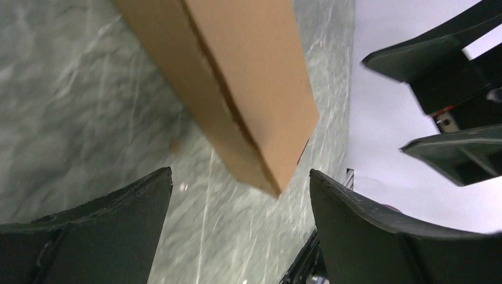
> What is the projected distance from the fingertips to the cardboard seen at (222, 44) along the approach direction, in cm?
3.8
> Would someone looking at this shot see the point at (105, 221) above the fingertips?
No.
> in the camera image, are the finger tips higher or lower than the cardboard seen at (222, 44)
Lower.
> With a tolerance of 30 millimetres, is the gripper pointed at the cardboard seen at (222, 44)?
No.
